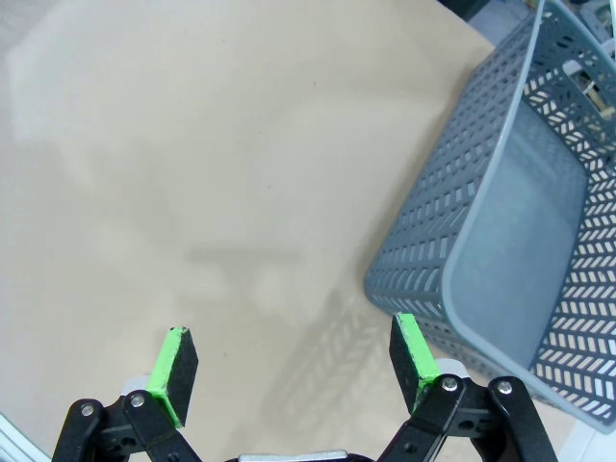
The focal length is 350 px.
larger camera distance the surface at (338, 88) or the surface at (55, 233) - the surface at (338, 88)
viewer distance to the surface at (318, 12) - 28.3 cm
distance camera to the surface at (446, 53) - 30.8 cm
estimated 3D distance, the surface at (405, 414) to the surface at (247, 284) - 16.7 cm
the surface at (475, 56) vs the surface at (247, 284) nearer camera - the surface at (247, 284)
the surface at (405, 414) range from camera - 25.8 cm
